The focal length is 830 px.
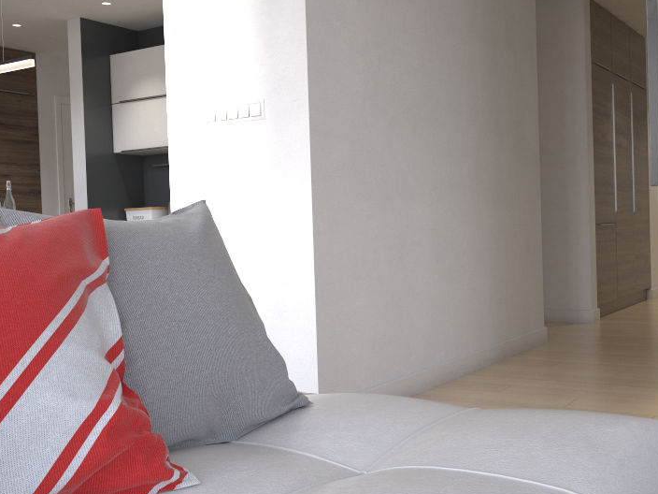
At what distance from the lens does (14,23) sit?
6.78 meters

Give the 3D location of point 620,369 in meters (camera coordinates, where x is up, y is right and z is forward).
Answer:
(-0.64, 1.52, 4.27)

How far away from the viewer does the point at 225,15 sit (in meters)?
3.42

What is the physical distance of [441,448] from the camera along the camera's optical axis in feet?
4.35

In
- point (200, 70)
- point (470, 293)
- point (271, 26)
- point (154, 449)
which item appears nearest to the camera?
point (154, 449)

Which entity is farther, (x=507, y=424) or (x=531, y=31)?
(x=531, y=31)

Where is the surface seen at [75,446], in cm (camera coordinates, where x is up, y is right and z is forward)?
(-25, -32, 107)

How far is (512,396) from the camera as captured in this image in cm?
371

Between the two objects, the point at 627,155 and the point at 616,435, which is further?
the point at 627,155

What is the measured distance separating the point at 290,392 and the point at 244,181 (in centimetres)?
191

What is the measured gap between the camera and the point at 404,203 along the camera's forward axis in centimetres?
381

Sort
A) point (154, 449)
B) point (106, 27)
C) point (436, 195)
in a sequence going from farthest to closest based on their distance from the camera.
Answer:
point (106, 27), point (436, 195), point (154, 449)

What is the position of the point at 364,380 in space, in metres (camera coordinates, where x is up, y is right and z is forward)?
(-0.56, 0.15, 3.50)

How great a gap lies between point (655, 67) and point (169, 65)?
6.59 ft

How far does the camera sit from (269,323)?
3.35 meters

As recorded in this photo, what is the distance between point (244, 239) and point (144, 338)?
2.08 m

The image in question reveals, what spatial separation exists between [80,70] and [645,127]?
5.07m

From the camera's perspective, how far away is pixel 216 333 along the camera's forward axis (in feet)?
4.68

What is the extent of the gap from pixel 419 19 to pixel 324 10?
2.67ft

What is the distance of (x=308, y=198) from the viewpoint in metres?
3.21

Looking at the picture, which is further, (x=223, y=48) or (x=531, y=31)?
(x=531, y=31)

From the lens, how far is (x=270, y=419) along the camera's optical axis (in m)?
1.55

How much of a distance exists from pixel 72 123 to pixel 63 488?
6.04m
